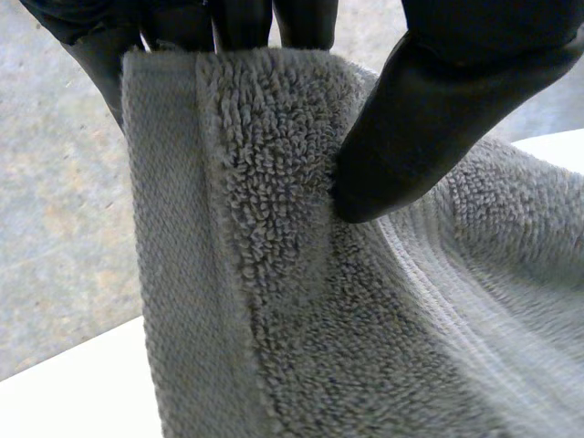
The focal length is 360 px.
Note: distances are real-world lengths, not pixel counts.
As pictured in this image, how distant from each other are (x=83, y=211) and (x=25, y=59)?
19.7 centimetres

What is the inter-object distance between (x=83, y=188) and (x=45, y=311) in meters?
0.17

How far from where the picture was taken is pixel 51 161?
0.46 meters

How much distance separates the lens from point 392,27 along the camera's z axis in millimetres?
727

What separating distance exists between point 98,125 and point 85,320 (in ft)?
0.88

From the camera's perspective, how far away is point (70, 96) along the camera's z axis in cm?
46.6

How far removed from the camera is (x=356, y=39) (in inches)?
26.98

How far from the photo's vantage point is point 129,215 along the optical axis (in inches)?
20.15

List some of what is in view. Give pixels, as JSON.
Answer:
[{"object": "towel", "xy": [301, 300]}]

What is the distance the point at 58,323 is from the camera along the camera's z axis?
1.563 ft

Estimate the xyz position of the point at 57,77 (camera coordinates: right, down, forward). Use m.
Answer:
(-0.303, -0.187, 0.458)

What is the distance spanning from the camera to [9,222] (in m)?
0.45

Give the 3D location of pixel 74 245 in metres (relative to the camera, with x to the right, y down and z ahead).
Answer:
(-0.296, 0.031, 0.481)

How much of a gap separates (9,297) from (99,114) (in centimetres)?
26.3

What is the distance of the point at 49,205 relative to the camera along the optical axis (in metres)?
0.46
